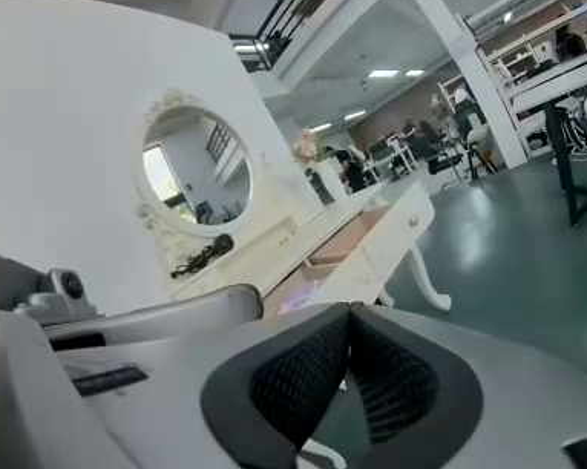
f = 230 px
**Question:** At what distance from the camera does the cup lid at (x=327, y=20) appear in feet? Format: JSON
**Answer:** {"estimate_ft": null}

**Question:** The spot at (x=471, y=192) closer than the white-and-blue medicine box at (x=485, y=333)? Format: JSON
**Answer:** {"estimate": null}

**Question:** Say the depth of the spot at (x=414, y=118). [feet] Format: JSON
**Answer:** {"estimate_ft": 15.2}

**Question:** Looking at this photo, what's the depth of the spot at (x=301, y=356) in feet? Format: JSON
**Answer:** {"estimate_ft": 0.3}

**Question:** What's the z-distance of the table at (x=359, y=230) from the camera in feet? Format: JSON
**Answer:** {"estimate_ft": 2.9}

